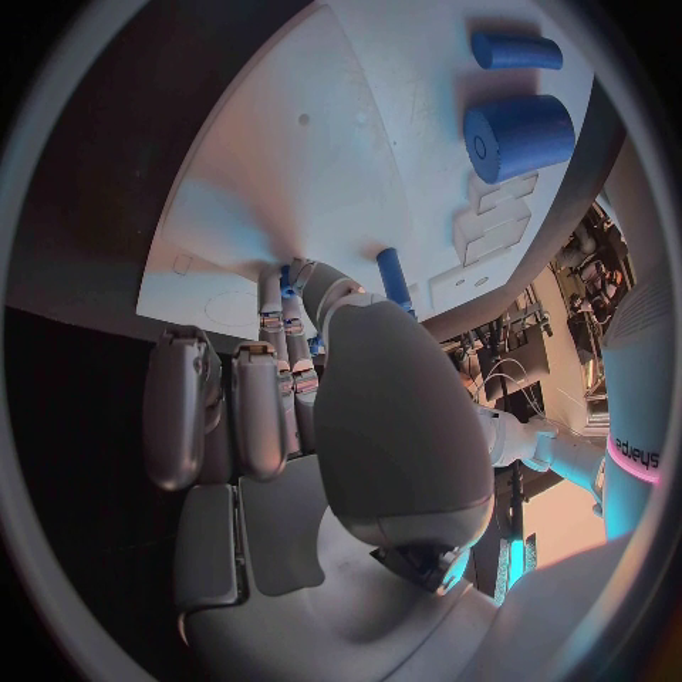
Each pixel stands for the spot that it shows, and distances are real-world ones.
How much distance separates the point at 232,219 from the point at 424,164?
0.11 meters

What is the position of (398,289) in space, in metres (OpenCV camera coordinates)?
(0.042, -0.028, 0.123)

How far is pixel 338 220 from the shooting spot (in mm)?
112

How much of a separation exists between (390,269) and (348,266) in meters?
0.04

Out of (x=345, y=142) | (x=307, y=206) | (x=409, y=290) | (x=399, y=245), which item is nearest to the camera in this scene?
(x=345, y=142)

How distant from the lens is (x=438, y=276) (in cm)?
20.4

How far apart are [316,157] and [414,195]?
0.07 meters

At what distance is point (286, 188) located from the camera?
83 millimetres

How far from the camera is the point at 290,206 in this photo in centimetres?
9.4

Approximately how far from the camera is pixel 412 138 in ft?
0.23

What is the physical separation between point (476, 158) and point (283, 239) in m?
0.12

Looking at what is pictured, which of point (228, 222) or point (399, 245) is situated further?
point (399, 245)

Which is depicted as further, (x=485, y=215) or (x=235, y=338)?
(x=235, y=338)

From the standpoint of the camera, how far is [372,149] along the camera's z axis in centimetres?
7.6

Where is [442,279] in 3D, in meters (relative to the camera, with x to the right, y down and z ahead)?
(0.127, -0.059, 0.204)

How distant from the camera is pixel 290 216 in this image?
0.325 feet

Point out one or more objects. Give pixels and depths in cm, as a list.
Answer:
- board (355,158): 7.8 cm
- pin (394,277): 12.6 cm

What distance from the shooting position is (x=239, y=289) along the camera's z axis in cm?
15.3
